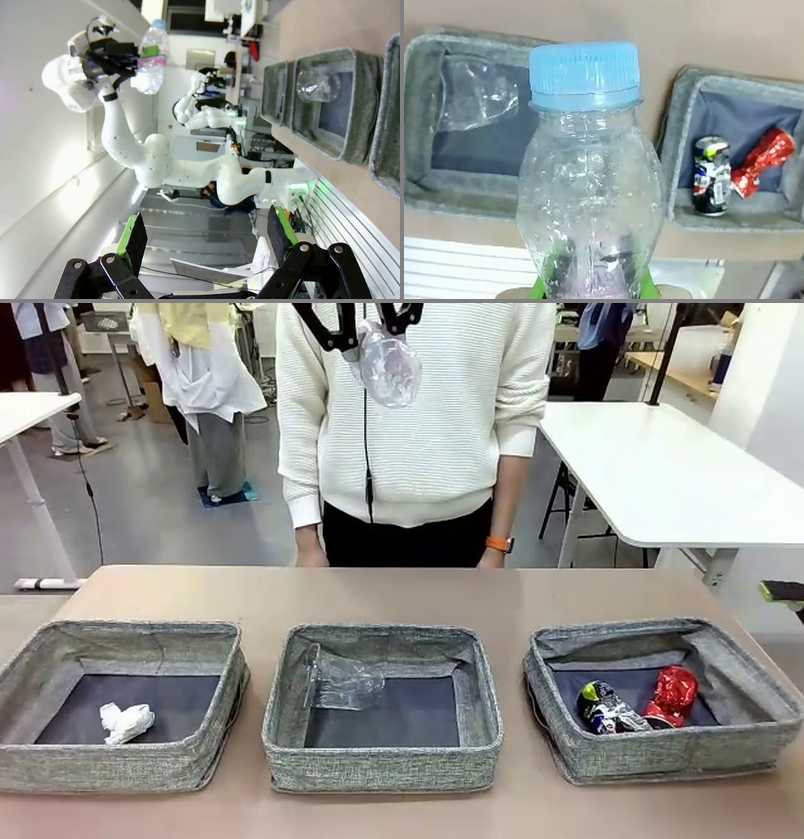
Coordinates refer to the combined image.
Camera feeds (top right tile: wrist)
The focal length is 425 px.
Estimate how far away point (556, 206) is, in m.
0.103
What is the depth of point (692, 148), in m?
0.633
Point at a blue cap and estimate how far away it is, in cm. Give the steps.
Location: (586, 76)
Endpoints: (529, 80), (640, 73)
Apparent size = √((640 − 529)² + (80 − 73)²) = 111 px
True size ≈ 2.9 cm
Depth = focal length × true size / apparent size = 425 × 2.9 / 111 = 11.1 cm
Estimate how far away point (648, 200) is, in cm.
10.7
